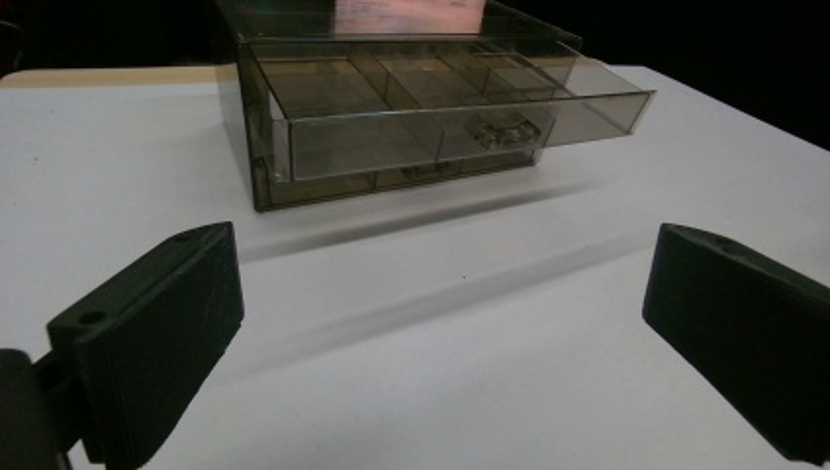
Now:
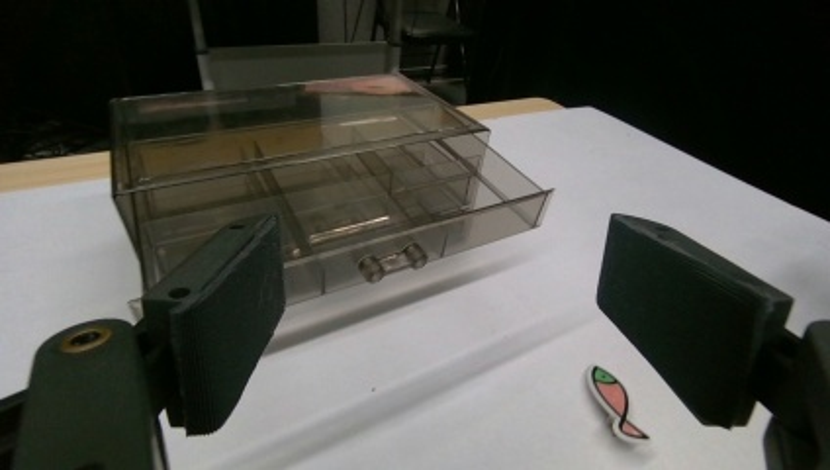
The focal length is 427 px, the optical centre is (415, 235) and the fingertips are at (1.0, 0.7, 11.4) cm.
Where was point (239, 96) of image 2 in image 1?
out of view
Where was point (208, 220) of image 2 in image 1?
[320, 88]
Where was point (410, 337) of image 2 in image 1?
[494, 238]
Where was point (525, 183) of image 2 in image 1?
[621, 83]
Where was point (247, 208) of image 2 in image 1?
[350, 83]
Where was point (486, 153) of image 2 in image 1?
[576, 61]
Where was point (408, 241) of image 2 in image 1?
[520, 118]
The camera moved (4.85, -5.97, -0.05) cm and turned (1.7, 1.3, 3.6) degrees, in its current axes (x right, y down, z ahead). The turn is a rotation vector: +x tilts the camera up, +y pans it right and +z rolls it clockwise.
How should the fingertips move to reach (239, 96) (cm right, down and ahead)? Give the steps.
Same point in image 1: out of view, so can't triangulate
Estimated depth ≈ 31.3 cm
Right of the camera = (x − centre x) × depth / focal length = (239 − 415) × 31.3 / 427 = -12.9 cm
Down from the camera = (y − centre y) × depth / focal length = (96 − 235) × 31.3 / 427 = -10.2 cm
Offset = (right, down, depth) − fingertips = (-12.9, -10.2, 31.3) − (1.0, 0.7, 11.4) = (-13.9, -10.9, 19.9) cm
Between the fingers? no
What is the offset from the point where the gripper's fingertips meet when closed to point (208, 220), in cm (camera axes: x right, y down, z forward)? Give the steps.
Same point in image 1: (320, 88)
Lens distortion: small
Without the rotation = (320, 88) rotated by (-1.7, -1.3, -3.6) degrees = (302, 108)
Shift in y = 108 − 220 = -112 px
Pixels from centre = 108 − 235 = -127 px
Depth = (focal length × move down − pixels from centre × move ahead) / shift = (427 × (-5.97) − (-127) × (-0.05)) / (-112) = (-2549.19 − 6.35) / (-112) = -2555.54 / (-112) = 22.8 cm
Right of the camera = (x − centre x) × depth / focal length = (208 − 415) × 22.8 / 427 = -11.1 cm
Down from the camera = (y − centre y) × depth / focal length = (220 − 235) × 22.8 / 427 = -0.8 cm
Offset = (right, down, depth) − fingertips = (-11.1, -0.8, 22.8) − (1.0, 0.7, 11.4) = (-12.1, -1.5, 11.4) cm
Between the fingers? no
